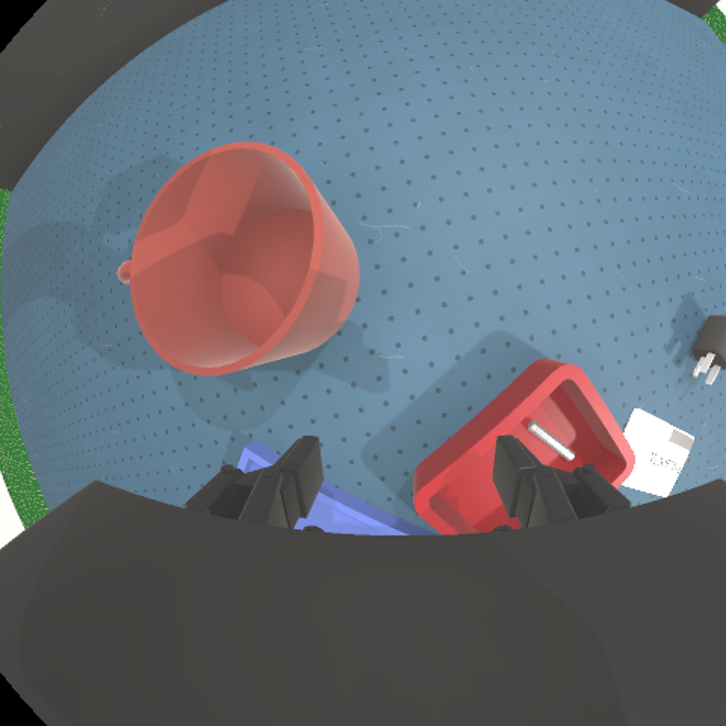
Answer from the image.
Say how far the tool tip is from the tray at (507, 409). Measure in centimetres. Just the number. Answer: 5.9
From where the fingers are now, what move reaches the charger at (717, 345)? Give all three directions. Measure in centimetres. Just the number. Count right and up and forward as positive. Answer: (20.8, 4.5, 3.0)
In this image, how far are the gripper's fingertips from the driver bit at (551, 440)? Measure in centimetres. Just the number. Answer: 9.6
Does aligning the hand with the card at (655, 452) involve moving right? (yes/no) Answer: yes
The gripper must shift which way to line up with the mug at (239, 263), left or right? Answer: left
